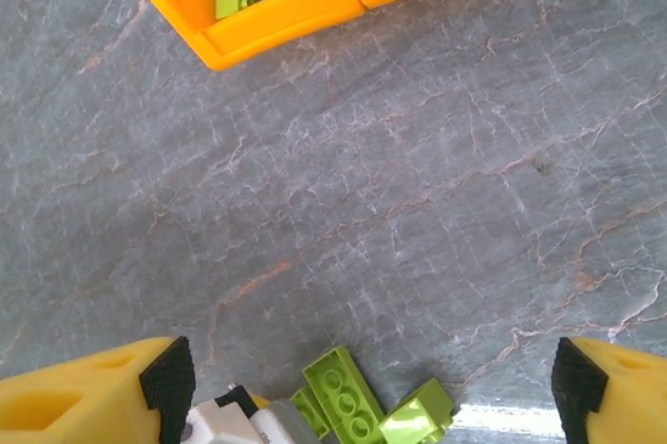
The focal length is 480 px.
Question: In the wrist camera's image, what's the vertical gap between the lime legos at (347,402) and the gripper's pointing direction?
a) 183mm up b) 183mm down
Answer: b

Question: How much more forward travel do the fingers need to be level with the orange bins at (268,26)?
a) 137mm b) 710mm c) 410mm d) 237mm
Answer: d

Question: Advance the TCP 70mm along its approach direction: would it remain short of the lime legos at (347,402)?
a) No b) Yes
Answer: b

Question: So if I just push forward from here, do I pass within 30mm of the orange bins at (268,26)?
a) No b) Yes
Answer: a

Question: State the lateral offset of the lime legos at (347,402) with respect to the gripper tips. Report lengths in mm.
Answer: 15mm to the left

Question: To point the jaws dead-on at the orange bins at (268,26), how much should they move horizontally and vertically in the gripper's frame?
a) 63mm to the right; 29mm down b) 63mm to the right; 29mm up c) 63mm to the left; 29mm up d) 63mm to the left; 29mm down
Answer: c

